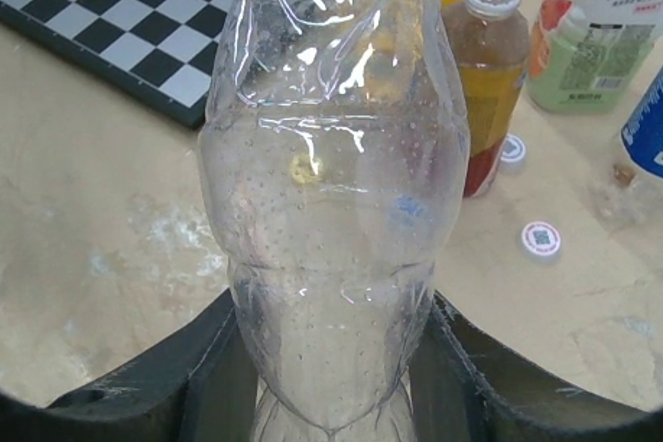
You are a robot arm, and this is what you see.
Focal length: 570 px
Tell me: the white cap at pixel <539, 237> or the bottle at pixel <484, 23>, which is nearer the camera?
The bottle

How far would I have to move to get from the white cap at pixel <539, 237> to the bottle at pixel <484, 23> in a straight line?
0.171 m

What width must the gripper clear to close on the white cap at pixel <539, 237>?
0.030 m

